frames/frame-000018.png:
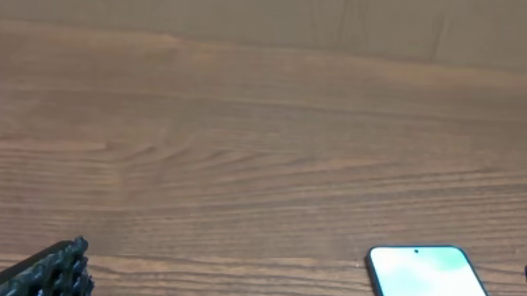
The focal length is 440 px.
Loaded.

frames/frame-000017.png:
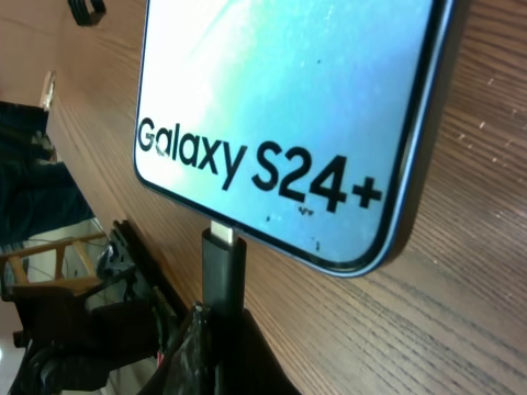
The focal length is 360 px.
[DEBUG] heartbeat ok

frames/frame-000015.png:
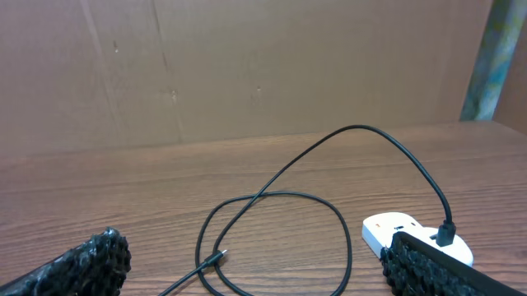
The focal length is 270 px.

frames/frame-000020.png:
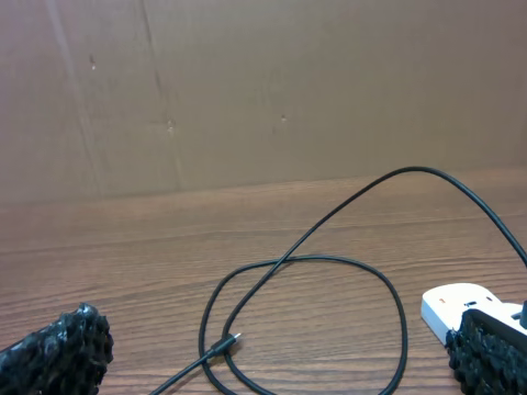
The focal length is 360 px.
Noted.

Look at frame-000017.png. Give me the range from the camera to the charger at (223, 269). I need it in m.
0.088 metres
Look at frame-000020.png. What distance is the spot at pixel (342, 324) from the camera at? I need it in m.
0.326 metres
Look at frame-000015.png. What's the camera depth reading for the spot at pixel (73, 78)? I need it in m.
0.578 metres
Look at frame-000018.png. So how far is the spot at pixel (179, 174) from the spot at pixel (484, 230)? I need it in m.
0.253 metres
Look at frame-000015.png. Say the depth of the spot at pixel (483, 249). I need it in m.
0.299 metres
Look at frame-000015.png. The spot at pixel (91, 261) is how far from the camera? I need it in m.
0.074 metres
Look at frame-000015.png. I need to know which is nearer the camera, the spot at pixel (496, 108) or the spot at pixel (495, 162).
The spot at pixel (495, 162)
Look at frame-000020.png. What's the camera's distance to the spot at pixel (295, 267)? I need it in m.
0.413 metres
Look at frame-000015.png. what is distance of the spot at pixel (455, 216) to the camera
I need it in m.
0.349 metres
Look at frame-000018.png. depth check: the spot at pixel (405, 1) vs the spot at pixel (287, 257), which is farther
The spot at pixel (405, 1)
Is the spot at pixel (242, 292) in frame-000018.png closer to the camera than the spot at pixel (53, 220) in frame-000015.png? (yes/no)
Yes
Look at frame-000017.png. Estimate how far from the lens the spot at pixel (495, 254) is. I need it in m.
0.198 metres
